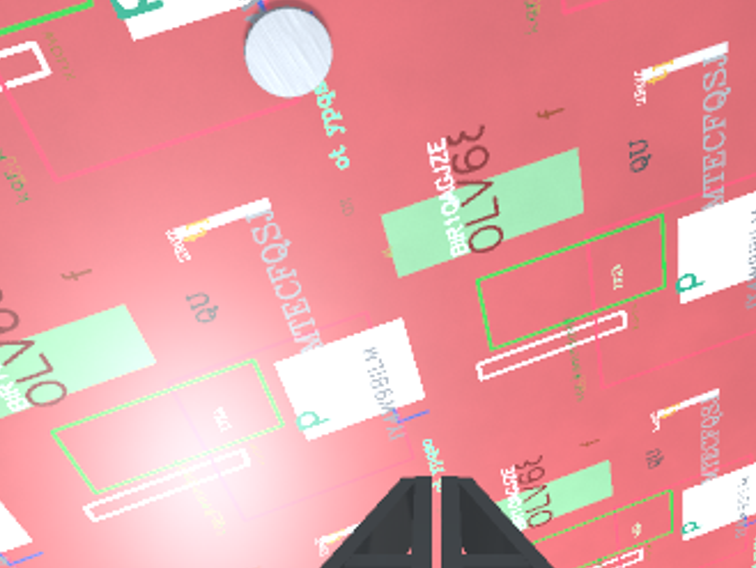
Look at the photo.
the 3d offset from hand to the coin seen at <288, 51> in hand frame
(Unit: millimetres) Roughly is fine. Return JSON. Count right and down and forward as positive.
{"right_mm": -40, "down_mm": -22, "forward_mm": 179}

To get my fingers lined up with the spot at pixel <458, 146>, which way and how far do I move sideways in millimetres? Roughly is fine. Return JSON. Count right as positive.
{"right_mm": 7}

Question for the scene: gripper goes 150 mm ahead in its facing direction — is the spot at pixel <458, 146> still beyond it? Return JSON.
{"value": true}

